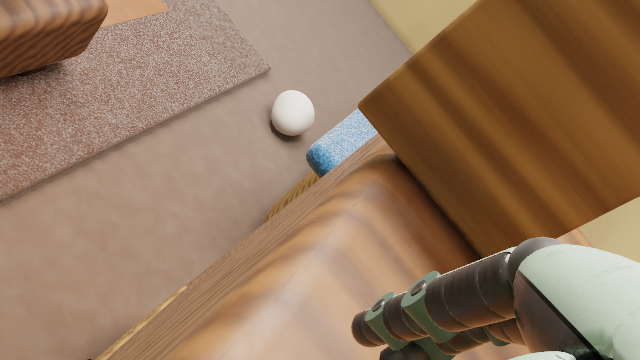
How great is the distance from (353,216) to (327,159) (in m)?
0.765

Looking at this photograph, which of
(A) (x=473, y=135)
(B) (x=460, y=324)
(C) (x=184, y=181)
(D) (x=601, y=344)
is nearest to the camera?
(D) (x=601, y=344)

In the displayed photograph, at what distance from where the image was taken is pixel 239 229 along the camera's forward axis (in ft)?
4.936

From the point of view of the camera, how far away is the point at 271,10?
2208mm

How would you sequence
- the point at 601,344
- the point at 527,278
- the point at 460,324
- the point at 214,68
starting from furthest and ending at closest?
the point at 214,68, the point at 460,324, the point at 527,278, the point at 601,344

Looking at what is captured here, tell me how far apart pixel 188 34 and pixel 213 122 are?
30.7 centimetres

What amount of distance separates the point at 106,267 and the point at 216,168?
1.490 ft

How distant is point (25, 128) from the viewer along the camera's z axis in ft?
3.987

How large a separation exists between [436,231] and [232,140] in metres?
1.273

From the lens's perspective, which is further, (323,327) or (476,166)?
(476,166)

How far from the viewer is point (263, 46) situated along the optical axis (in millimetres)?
2038

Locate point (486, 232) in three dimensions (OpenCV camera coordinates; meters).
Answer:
(0.135, 0.042, 0.464)

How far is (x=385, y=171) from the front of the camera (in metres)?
0.457

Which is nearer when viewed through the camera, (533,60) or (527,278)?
(527,278)

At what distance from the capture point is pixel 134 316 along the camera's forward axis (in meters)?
1.185

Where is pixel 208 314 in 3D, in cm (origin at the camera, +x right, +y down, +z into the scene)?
(-6.1, 7.4, 31.5)

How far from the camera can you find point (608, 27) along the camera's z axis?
36.9cm

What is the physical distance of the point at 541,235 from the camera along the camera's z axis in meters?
0.445

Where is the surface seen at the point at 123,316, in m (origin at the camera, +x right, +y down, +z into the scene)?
(-0.400, 0.278, 1.169)

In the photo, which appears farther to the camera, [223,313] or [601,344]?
[223,313]

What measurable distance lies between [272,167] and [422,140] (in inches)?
50.70

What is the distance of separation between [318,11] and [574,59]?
86.10 inches

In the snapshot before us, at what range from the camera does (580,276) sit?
90 millimetres
